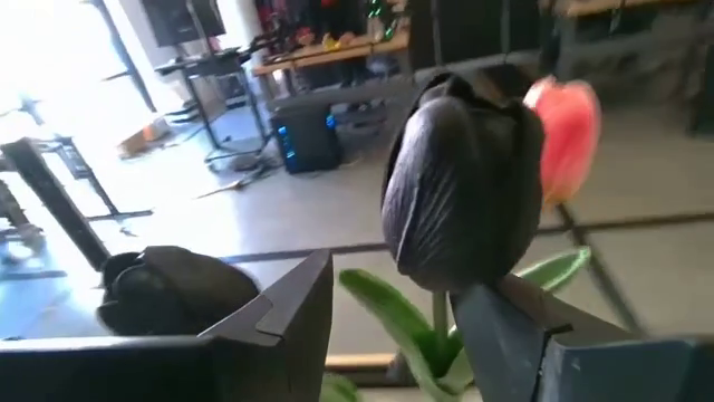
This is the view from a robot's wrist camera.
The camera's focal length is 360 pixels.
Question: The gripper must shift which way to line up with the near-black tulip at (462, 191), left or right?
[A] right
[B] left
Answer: A

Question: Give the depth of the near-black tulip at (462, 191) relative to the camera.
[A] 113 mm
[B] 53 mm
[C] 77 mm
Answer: C

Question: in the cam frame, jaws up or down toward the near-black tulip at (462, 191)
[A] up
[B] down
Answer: A

